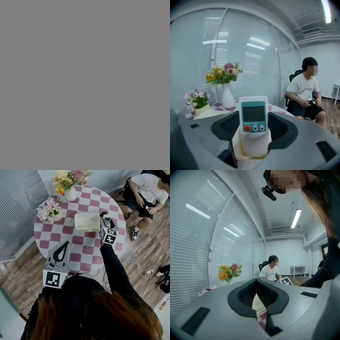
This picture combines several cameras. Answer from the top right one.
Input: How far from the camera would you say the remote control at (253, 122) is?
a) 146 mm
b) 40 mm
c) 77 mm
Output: c) 77 mm
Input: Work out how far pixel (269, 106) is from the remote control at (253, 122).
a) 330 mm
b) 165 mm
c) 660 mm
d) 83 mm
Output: a) 330 mm
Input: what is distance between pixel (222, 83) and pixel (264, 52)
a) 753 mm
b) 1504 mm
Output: a) 753 mm
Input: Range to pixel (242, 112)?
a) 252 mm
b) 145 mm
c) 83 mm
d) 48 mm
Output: c) 83 mm
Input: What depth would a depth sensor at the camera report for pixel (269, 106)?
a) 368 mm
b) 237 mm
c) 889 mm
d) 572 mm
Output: a) 368 mm
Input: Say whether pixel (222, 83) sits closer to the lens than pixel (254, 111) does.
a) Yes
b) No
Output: b) No
